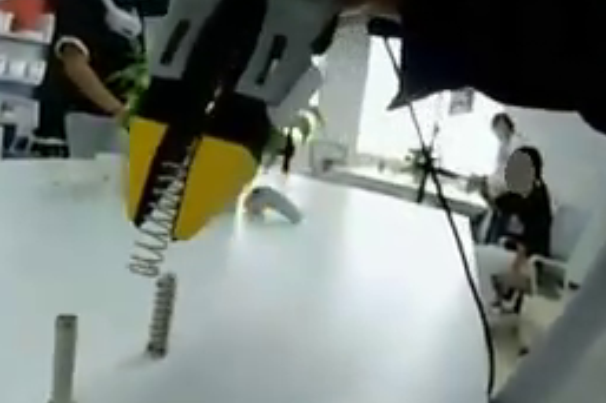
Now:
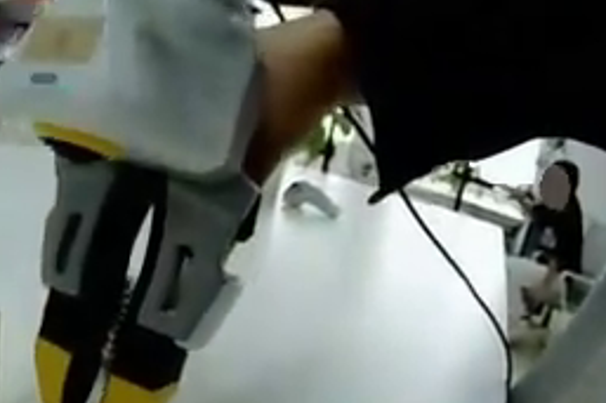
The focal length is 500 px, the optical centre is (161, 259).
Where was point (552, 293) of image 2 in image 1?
[522, 278]
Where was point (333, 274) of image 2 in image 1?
[301, 279]
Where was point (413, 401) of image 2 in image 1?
out of view
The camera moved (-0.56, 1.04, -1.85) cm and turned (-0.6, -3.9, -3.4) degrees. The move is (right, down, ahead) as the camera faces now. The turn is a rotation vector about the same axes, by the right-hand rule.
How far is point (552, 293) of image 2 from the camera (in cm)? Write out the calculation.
In image 1: (522, 278)
Lens distortion: too large to triangulate
Depth by eye ≈ 276.0 cm
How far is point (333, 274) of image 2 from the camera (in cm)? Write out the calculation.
In image 1: (301, 279)
Lens distortion: too large to triangulate
Depth by eye ≈ 55.7 cm
